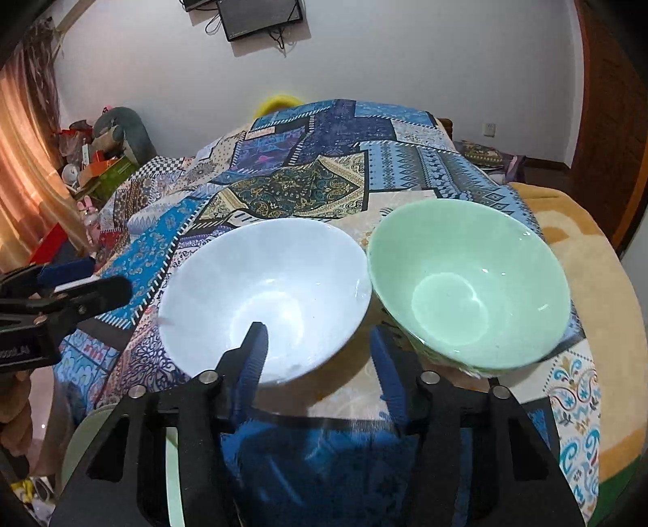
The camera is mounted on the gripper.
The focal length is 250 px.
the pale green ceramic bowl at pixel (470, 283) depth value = 170 mm
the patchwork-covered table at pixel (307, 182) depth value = 362 mm
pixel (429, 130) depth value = 441 mm
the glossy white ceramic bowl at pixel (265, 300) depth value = 198 mm
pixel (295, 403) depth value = 131 mm
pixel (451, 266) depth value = 182 mm
